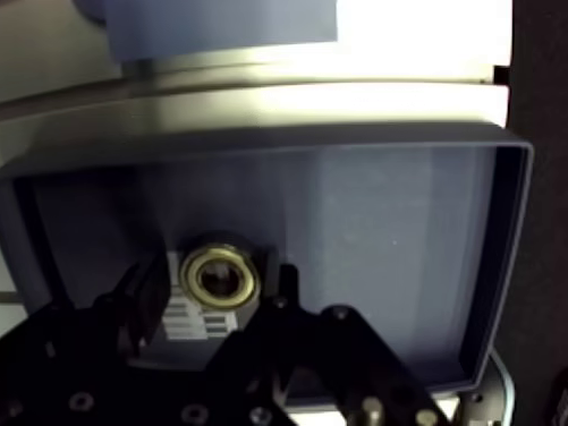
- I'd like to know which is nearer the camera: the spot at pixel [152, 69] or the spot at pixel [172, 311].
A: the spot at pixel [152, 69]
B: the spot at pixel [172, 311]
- A
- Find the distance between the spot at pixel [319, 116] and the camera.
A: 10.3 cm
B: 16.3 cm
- B
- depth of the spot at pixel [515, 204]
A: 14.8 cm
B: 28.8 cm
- A
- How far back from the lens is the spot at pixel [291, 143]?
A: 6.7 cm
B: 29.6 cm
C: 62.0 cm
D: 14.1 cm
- D
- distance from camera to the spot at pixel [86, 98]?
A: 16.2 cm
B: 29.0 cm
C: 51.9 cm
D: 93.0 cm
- A
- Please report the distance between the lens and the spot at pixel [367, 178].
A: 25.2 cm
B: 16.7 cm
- B
